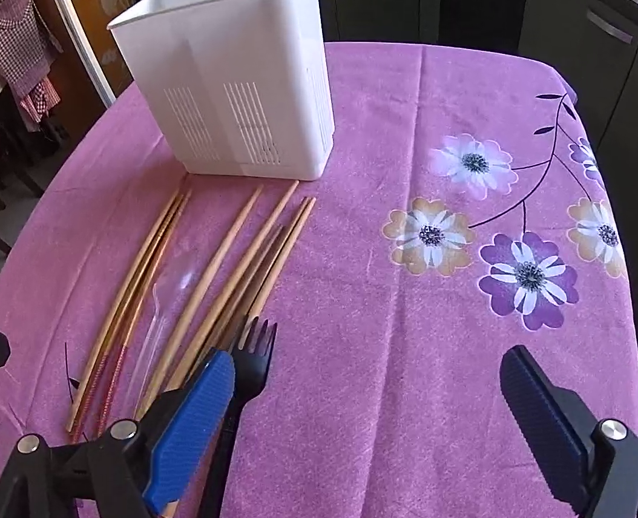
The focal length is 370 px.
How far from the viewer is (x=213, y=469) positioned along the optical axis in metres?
0.184

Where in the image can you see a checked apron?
(8,2)

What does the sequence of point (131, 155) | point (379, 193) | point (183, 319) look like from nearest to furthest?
point (183, 319), point (379, 193), point (131, 155)

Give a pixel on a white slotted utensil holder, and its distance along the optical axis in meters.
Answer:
[238, 81], 0.214 meters

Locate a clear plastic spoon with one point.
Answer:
(165, 317)

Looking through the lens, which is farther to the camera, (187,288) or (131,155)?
(131,155)

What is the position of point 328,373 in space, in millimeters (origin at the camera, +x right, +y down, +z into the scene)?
(5, 65, 207)

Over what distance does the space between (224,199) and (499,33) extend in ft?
3.394

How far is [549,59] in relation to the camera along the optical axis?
66.6 cm

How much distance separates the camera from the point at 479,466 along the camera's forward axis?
16.2 centimetres

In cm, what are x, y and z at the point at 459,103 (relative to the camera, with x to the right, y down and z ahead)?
(13.2, -15.0, 31.8)

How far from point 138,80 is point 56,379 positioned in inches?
9.26

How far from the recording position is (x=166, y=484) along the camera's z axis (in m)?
0.065

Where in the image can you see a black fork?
[238,402]

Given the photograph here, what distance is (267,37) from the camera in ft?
0.594

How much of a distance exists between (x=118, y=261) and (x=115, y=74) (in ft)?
4.238

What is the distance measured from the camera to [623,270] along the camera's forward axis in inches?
7.93

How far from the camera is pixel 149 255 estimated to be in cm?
27.3

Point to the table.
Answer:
(425,462)

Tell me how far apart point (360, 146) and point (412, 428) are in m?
0.223

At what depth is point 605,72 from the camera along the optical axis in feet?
1.615

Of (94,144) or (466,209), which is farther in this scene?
(94,144)
